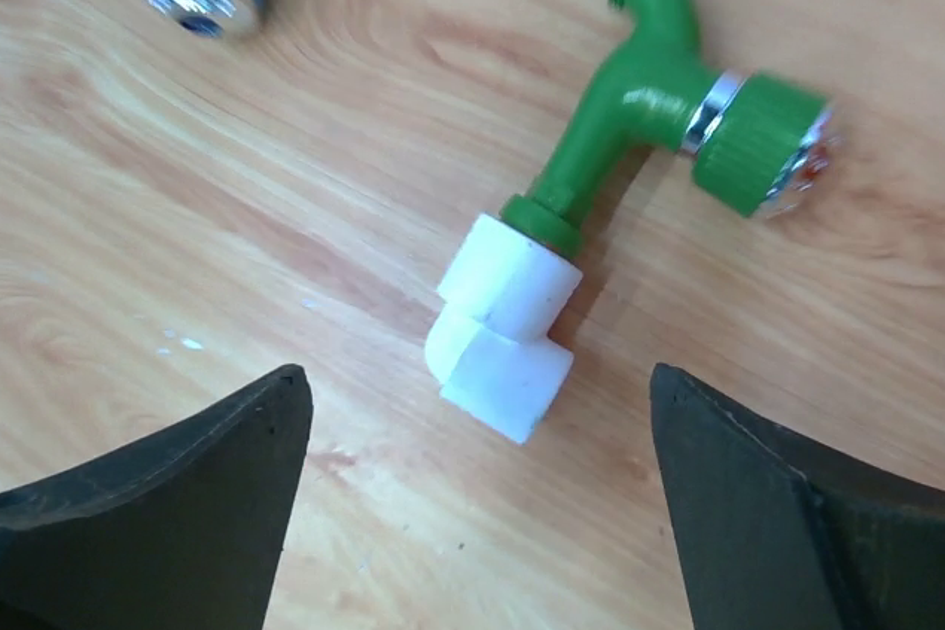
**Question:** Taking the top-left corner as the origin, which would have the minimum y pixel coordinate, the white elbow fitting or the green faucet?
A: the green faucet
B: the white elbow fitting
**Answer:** A

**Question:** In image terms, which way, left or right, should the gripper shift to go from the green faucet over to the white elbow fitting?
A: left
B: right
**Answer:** A

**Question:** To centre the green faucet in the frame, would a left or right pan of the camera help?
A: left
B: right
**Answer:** B

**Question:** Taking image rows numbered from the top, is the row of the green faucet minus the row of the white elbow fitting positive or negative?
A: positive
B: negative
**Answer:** B

